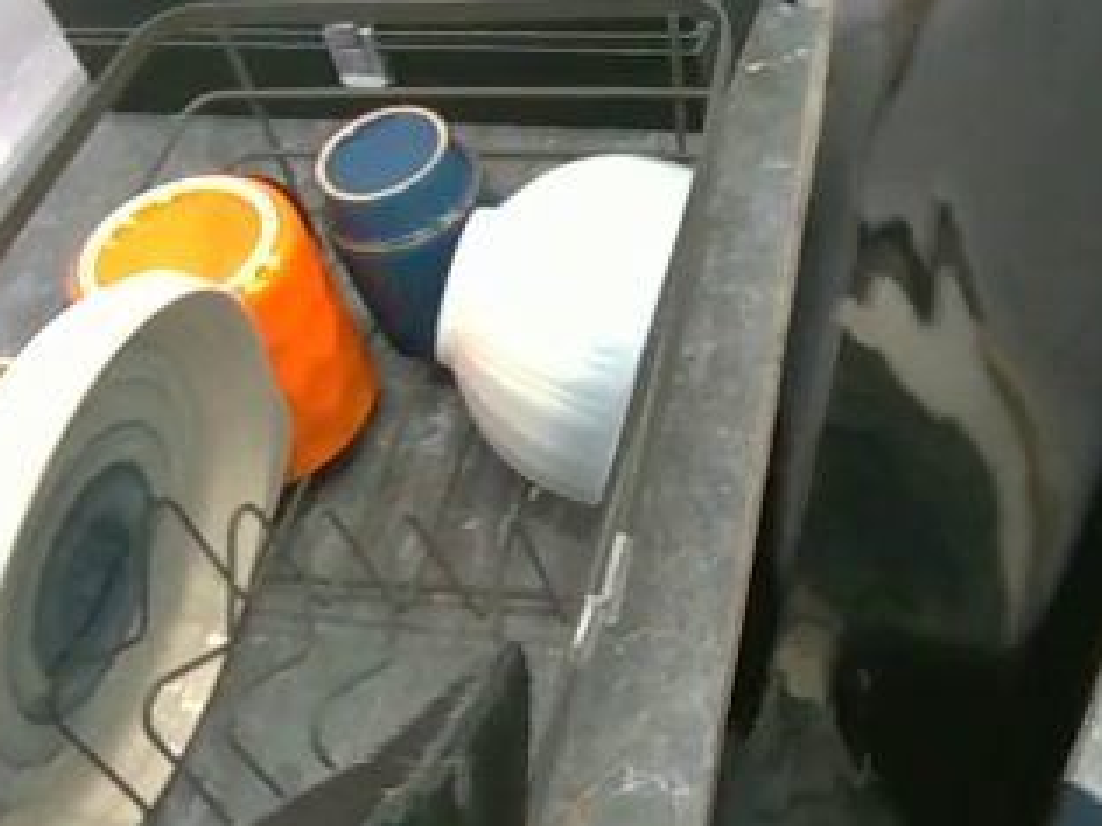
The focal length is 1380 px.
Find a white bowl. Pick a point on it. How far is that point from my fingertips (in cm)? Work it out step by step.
Where the fingertips would meet: at (693, 677), depth ≈ 14.9 cm
White bowl: at (561, 271), depth ≈ 41.9 cm
Forward = object depth - fingertip depth = 41.9 - 14.9 = 27.0 cm
Right of the fingertips ≈ -4.3 cm
Down from the fingertips ≈ -9.0 cm
Straight-line distance = sqrt(forward^2 + right^2 + down^2) = sqrt(27.0^2 + (-4.3)^2 + (-9.0)^2) = 28.8 cm
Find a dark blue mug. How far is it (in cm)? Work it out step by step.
Location: (397, 183)
Opposite edges: (342, 264), (483, 193)
Apparent span = sqrt((483 - 342)^2 + (264 - 193)^2) = 158 px
Real span ≈ 5.7 cm
Depth = focal length * real span / apparent span = 1380 * 5.7 / 158 = 49.8 cm
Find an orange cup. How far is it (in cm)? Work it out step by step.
Location: (225, 229)
Opposite edges: (128, 204), (373, 402)
Apparent span = sqrt((373 - 128)^2 + (402 - 204)^2) = 315 px
Real span ≈ 11.1 cm
Depth = focal length * real span / apparent span = 1380 * 11.1 / 315 = 48.6 cm
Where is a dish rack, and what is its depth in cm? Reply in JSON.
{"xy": [414, 554], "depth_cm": 51.5}
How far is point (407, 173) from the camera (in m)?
0.488
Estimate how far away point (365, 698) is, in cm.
48.0
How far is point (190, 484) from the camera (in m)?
0.450
